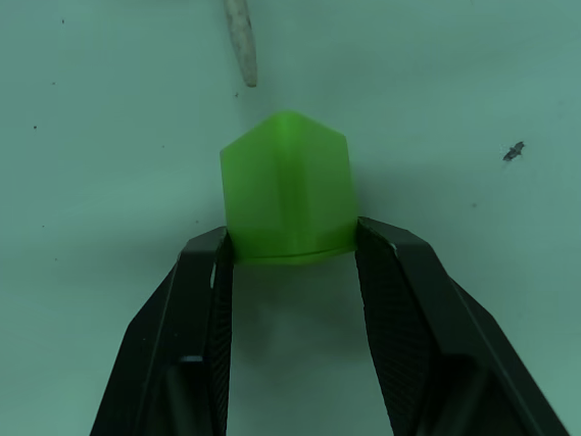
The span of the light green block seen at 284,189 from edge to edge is 3.0cm.
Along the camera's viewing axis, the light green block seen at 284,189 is 7.8cm out.
